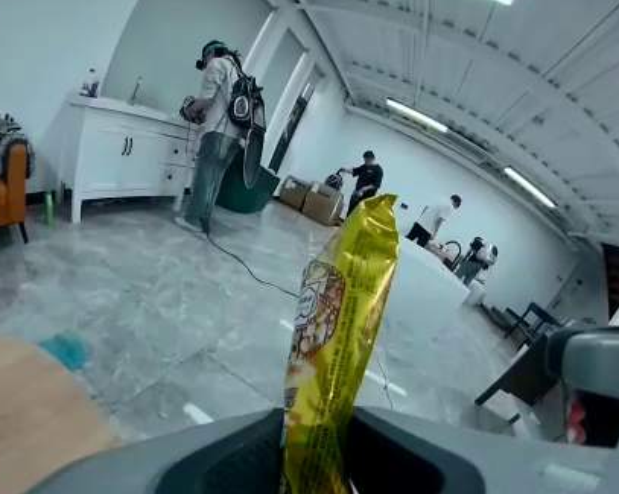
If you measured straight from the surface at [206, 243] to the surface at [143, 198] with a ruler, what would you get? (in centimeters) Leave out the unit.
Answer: 98.0
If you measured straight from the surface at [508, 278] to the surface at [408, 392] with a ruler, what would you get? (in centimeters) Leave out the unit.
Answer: 518.7
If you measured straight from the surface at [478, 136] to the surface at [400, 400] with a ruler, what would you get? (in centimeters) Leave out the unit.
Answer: 430.4
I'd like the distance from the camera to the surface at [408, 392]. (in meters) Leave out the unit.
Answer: 1.059
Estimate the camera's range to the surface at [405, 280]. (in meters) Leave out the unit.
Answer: 1.794
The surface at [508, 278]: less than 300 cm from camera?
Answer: No.
